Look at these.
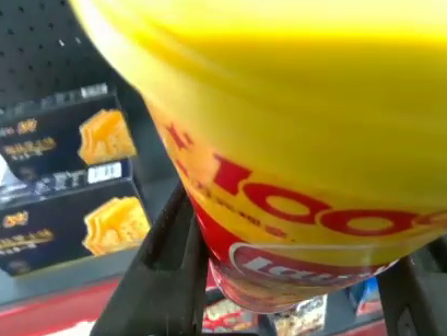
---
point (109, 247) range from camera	396 mm
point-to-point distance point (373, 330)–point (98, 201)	622 mm
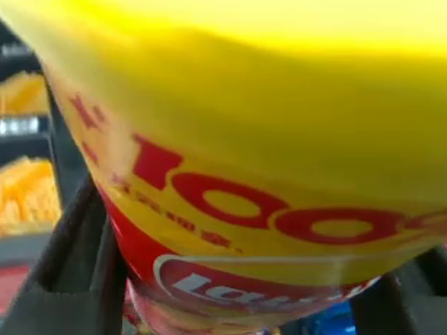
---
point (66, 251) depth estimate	86 mm
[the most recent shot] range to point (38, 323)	73 mm
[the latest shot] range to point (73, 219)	92 mm
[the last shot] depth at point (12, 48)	474 mm
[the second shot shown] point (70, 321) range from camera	74 mm
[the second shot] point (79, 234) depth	90 mm
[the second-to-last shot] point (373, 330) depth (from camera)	692 mm
